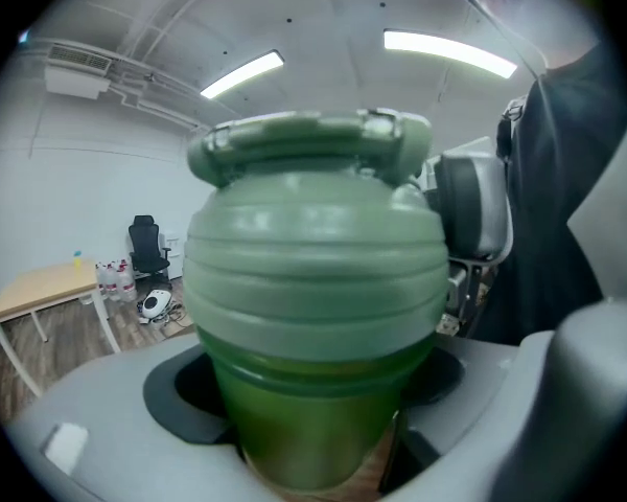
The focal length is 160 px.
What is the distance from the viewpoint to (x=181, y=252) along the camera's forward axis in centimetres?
247.0

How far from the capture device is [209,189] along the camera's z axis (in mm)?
3021

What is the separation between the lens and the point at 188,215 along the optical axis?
8.845ft

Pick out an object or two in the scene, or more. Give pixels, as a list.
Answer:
- travel cup (297, 407)

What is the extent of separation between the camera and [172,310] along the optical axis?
1.561 metres

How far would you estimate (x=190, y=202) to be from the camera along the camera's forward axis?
2.674 m

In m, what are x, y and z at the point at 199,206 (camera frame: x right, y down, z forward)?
(-2.458, -0.961, 2.881)

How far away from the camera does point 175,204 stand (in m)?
2.366

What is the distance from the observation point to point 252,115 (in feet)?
9.750

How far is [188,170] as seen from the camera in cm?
245.3
